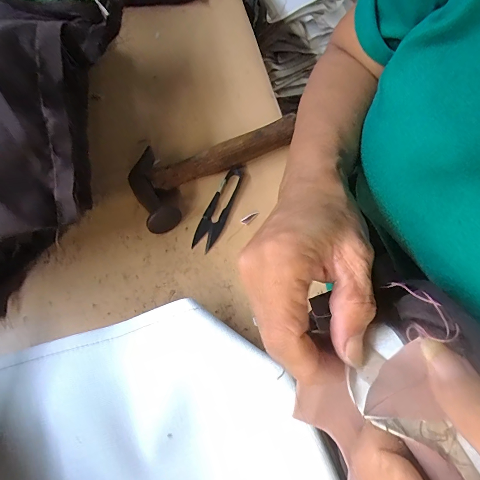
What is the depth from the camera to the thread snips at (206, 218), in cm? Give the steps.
Opposite edges: (244, 169), (205, 252)
Actual span across the line of sight ≈ 9.4 cm
Apparent span = √((244 − 205)² + (252 − 169)²) = 92 px
Focal length ≈ 320 px
Depth = focal length × actual span / apparent span = 320 × 9.4 / 92 = 32.7 cm
